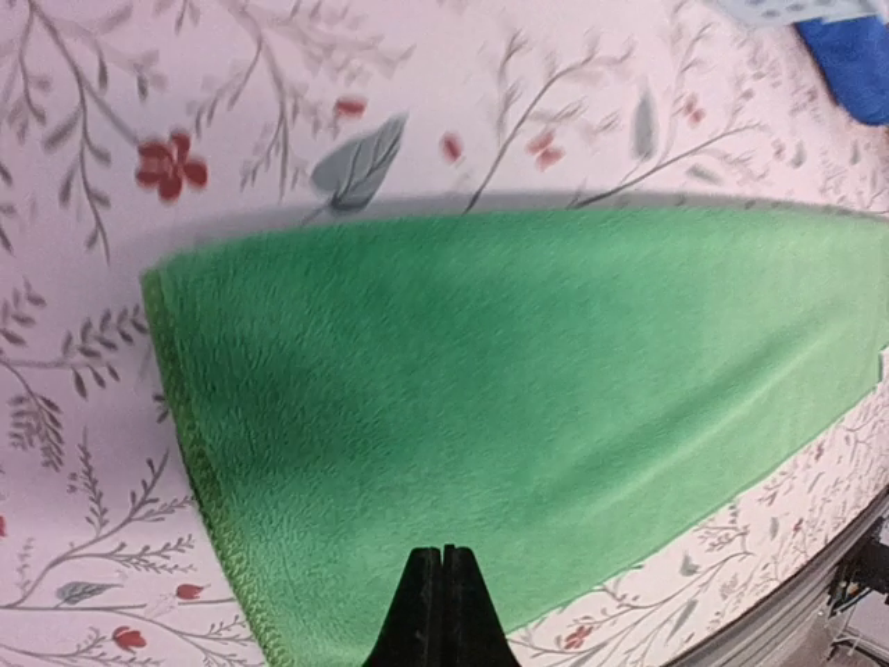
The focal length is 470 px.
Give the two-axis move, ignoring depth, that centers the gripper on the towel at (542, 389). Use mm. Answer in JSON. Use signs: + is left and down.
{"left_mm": -31, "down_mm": -8}

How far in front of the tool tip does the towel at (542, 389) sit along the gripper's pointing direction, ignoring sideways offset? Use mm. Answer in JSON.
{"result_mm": 59}

